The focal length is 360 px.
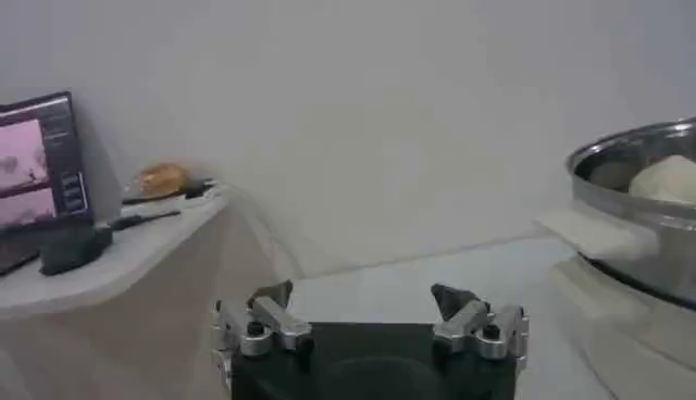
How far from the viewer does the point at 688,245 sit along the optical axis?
23.0 cm

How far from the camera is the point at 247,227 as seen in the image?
72.2cm

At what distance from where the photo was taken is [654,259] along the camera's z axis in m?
0.252

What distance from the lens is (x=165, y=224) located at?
558mm

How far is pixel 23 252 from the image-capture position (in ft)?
2.147

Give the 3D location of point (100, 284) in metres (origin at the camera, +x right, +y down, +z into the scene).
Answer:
(-0.262, 0.089, 0.381)

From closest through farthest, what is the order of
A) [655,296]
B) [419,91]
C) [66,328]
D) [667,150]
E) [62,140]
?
[655,296] → [667,150] → [419,91] → [62,140] → [66,328]

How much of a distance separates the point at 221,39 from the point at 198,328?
612mm

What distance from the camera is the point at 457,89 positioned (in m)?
0.606

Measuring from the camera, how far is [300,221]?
0.707 metres

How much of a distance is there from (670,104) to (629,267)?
48.9 centimetres

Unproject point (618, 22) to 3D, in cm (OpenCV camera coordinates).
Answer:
(42.3, -27.7, 55.4)

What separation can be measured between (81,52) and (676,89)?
1.025 meters

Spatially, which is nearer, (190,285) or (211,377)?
(190,285)

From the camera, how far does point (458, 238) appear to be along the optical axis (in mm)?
685

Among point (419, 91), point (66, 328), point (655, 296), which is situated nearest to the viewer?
point (655, 296)

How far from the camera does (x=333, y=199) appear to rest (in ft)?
2.255

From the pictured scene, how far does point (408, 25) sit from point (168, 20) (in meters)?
0.413

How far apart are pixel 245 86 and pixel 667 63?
69.2 cm

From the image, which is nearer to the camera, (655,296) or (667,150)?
(655,296)

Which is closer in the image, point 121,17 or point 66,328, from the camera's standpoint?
point 121,17

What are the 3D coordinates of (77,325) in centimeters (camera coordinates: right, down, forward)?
(-63.3, 29.5, 84.1)

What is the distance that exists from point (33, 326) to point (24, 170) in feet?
1.389
